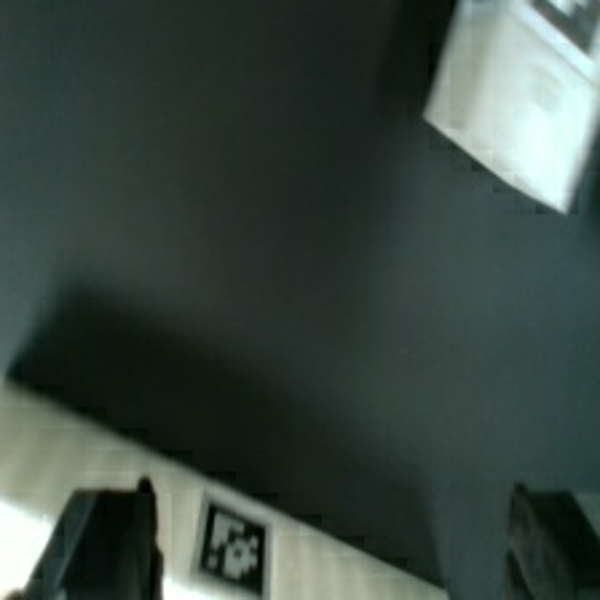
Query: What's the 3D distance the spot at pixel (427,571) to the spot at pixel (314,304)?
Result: 0.075 m.
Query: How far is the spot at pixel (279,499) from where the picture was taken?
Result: 0.153 m.
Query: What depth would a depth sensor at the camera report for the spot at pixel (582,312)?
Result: 0.147 m.
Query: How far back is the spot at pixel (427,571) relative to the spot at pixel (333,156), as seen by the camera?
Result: 0.028 m.
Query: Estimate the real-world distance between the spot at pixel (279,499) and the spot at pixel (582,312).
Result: 0.112 m.
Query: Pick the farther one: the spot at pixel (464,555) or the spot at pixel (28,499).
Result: The spot at pixel (464,555).
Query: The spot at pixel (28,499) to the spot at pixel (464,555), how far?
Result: 0.147 m.
